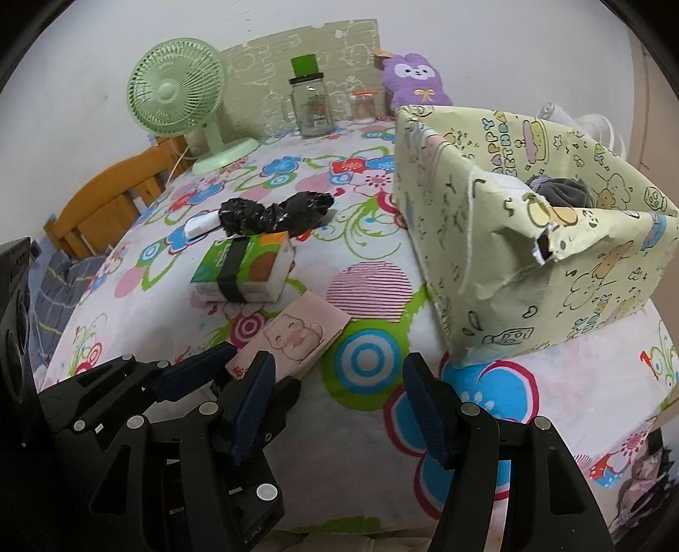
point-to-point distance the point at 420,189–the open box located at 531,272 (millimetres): 88
